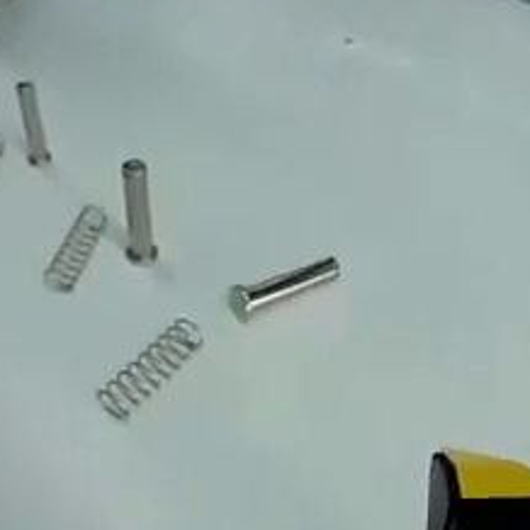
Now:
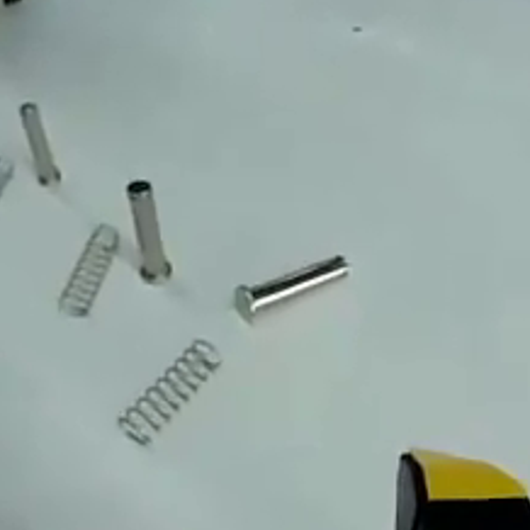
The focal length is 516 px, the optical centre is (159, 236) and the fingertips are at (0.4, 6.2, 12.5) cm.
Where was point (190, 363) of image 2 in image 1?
[172, 341]
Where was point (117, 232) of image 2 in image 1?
[106, 213]
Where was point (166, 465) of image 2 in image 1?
[145, 444]
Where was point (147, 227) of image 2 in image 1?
[138, 208]
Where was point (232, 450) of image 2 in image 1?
[212, 432]
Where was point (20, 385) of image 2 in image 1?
[0, 357]
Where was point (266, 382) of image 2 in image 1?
[254, 377]
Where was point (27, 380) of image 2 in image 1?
[7, 353]
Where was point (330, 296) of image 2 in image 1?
[321, 297]
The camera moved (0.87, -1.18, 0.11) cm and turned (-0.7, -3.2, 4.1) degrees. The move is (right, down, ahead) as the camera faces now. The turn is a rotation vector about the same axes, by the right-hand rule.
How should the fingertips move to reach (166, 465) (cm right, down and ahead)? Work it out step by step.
Match in image 1: (145, 444)
Lens distortion: too large to triangulate
Depth by eye: about 19.1 cm
Right of the camera: about 0.3 cm
Down from the camera: about 9.1 cm
Offset = (right, down, depth) - fingertips = (0.3, 9.1, 19.1) - (0.4, 6.2, 12.5) = (-0.1, 2.9, 6.6) cm
If I closed now, would that point be between the fingertips? no
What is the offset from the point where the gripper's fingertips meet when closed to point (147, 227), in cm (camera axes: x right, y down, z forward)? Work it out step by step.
Match in image 1: (138, 208)
Lens distortion: small
Corrected for the turn = (138, 208) rotated by (0.7, 3.2, -4.1) degrees = (165, 202)
Disparity in y = 202 - 227 = -25 px
Pixels from centre = 202 - 236 = -34 px
Depth = (focal length * move down - pixels from centre * move ahead) / disparity = (516 * (-1.18) - (-34) * 0.11) / (-25) = (-608.88 - (-3.74)) / (-25) = -605.14 / (-25) = 24.2 cm
Right of the camera = (x - centre x) * depth / focal length = (147 - 159) * 24.2 / 516 = -0.6 cm
Down from the camera = (y - centre y) * depth / focal length = (227 - 236) * 24.2 / 516 = -0.4 cm
Offset = (right, down, depth) - fingertips = (-0.6, -0.4, 24.2) - (0.4, 6.2, 12.5) = (-1.0, -6.6, 11.7) cm
If I closed now, would that point be between the fingertips? no
